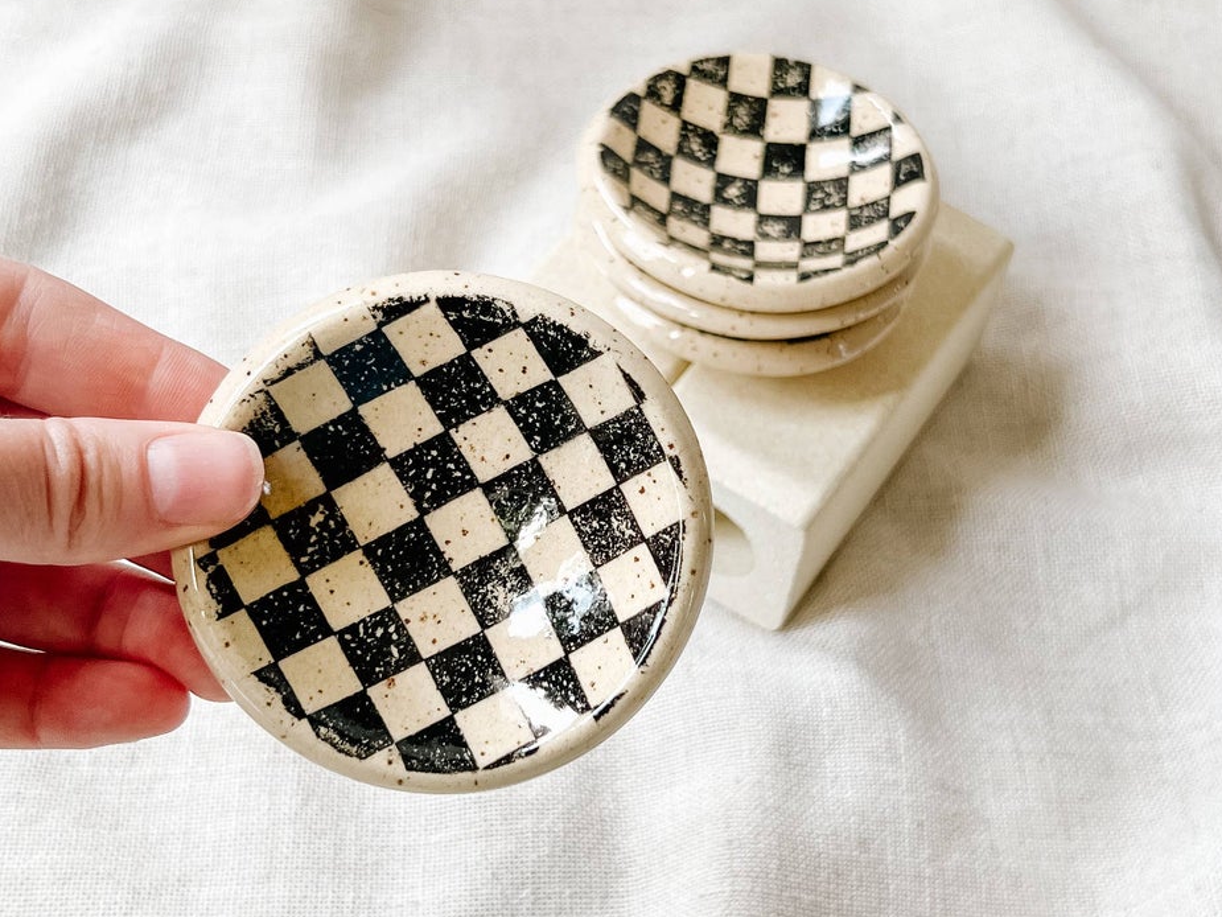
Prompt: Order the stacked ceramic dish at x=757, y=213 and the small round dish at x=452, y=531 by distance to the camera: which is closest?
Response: The small round dish

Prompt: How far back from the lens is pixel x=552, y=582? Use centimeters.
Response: About 38.9 cm

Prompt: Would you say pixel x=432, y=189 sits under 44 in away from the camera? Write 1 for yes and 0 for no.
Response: 1

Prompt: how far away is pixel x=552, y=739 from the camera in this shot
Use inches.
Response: About 14.7 in

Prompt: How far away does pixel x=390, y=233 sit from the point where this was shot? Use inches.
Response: About 19.8 in

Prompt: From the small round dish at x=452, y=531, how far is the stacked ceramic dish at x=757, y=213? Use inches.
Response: About 4.0 in

